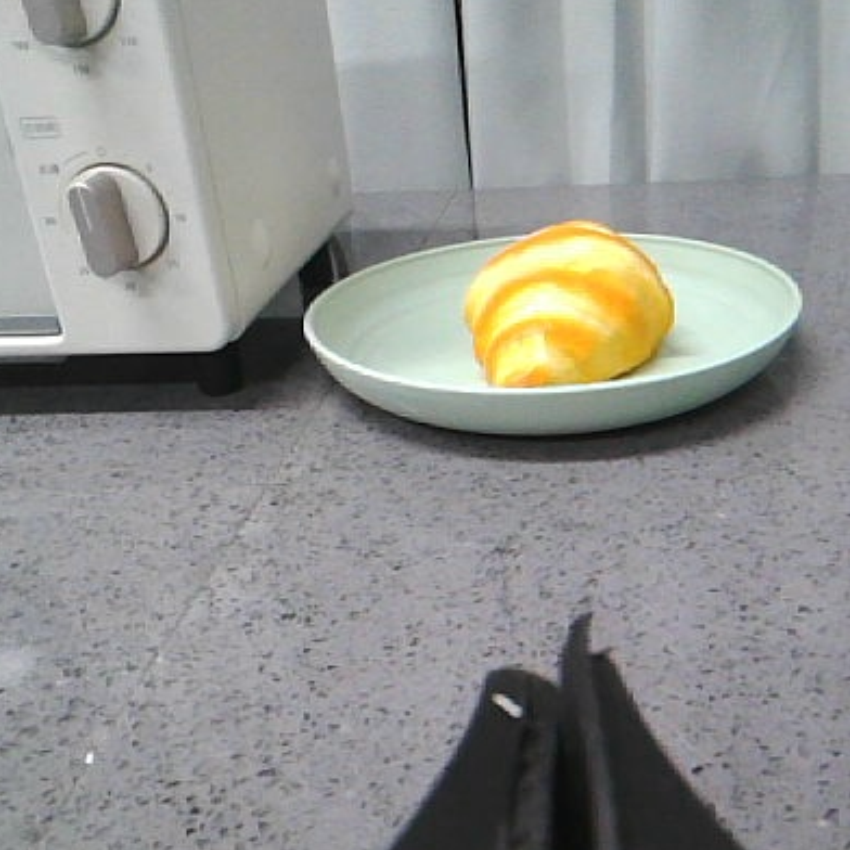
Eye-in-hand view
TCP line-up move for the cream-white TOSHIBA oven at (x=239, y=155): 11.5 centimeters to the left; 3.5 centimeters up
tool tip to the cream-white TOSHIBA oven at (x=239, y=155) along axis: 31.7 centimeters
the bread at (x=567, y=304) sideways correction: 0.7 centimeters to the right
